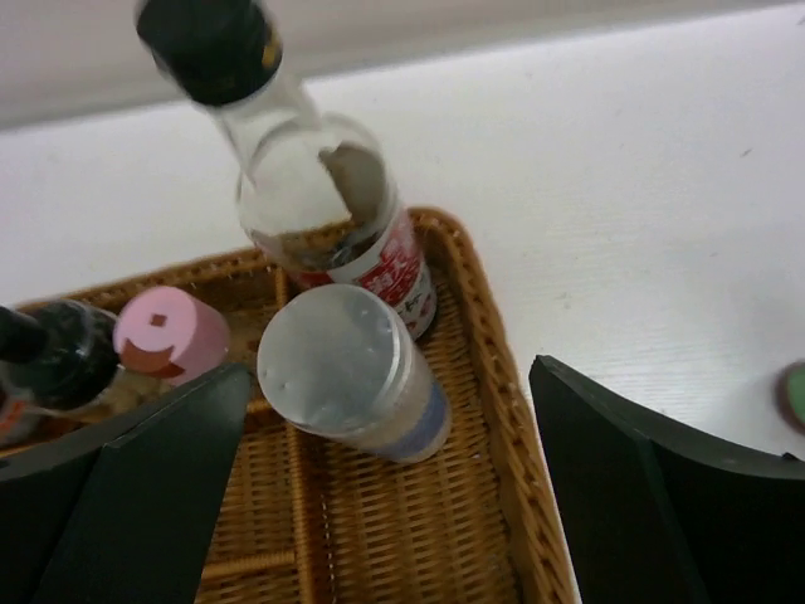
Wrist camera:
With respect to the fingers, the brown wicker tray at pixel <325, 522> is located on the left.
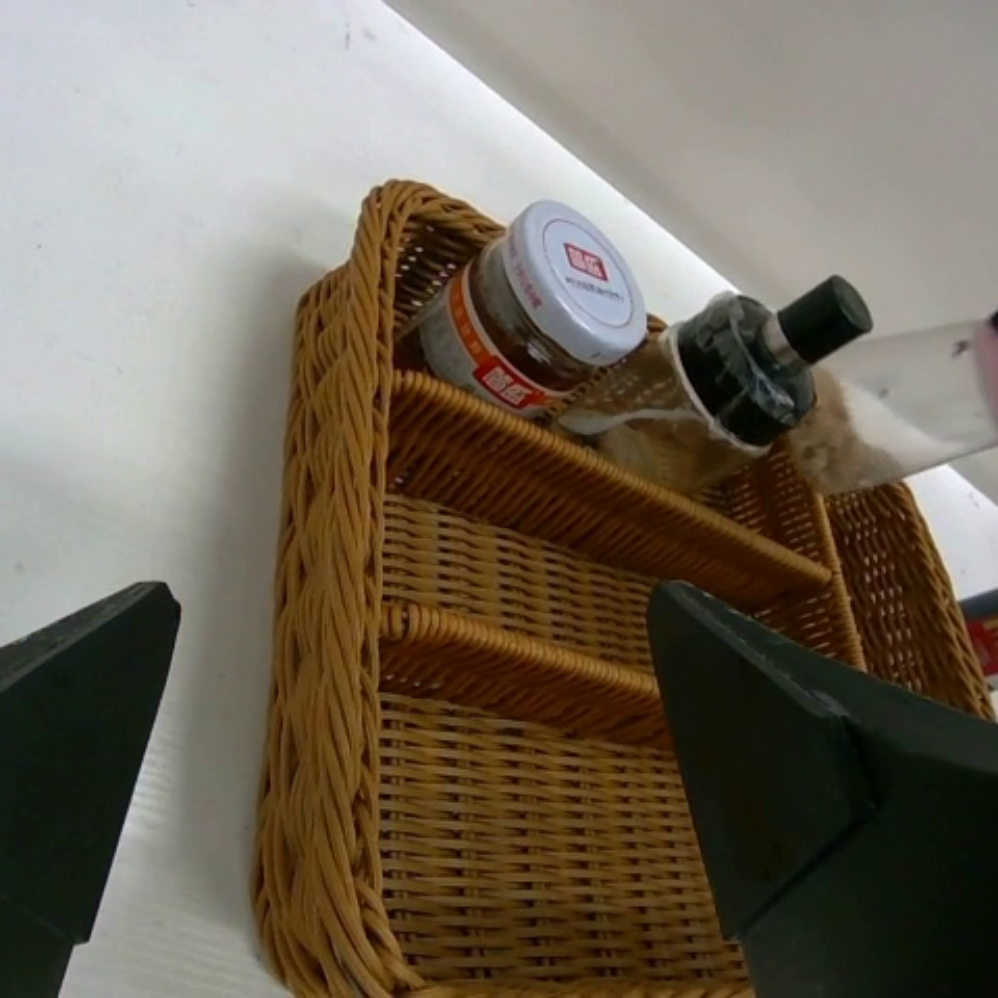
With respect to the fingers, the red label at pixel <585, 260> is located on the right.
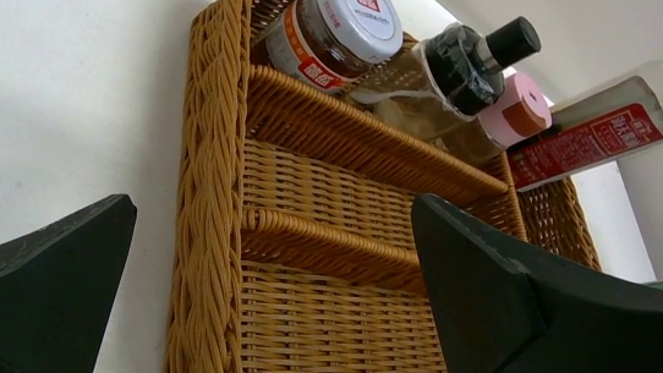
With respect to the fingers, the red label at pixel <625, 130> is located on the right.
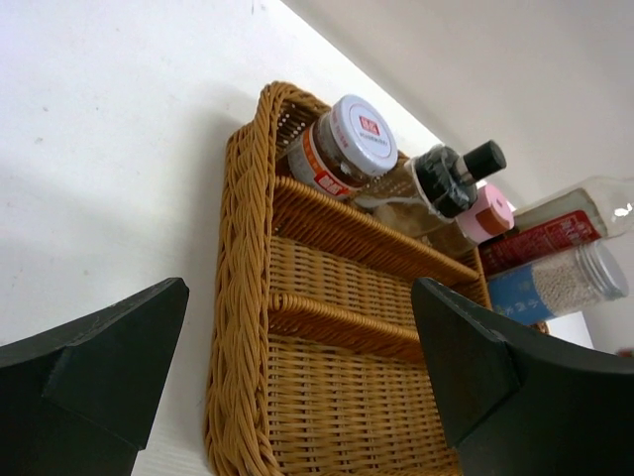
With respect to the fingers, the red label at pixel <571, 230> is located on the right.
